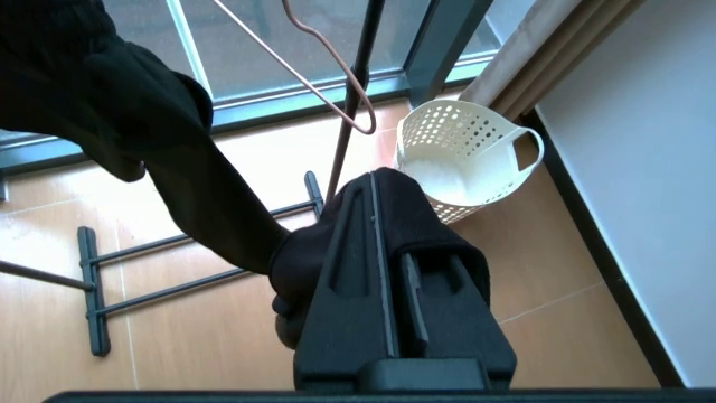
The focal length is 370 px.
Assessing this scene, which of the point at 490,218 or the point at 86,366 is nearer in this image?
the point at 86,366

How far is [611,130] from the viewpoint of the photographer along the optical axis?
1.280 m

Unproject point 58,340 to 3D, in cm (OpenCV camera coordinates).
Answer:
(-89.1, 42.6, 107.5)

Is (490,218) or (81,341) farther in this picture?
(490,218)

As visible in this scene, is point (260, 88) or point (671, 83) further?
point (260, 88)

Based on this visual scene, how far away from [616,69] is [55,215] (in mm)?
1946

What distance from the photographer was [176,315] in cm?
115.4

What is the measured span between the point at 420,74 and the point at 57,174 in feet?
4.484

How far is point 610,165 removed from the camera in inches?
51.93

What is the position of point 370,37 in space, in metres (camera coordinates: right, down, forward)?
(0.021, -0.222, 0.497)

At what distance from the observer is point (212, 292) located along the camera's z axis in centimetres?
119.6

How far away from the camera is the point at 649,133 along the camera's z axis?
3.820 ft

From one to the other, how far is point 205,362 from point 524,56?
1.392m

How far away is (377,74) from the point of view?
152.4 cm

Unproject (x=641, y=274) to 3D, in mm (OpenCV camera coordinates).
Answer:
(1054, 279, 1320)

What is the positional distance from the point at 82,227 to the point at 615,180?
6.089ft

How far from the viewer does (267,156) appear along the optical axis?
1.398 meters

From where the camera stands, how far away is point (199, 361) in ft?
3.670

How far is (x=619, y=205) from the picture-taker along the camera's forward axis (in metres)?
1.328

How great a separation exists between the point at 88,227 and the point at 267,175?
0.609 m

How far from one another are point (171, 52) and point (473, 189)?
1.130 m
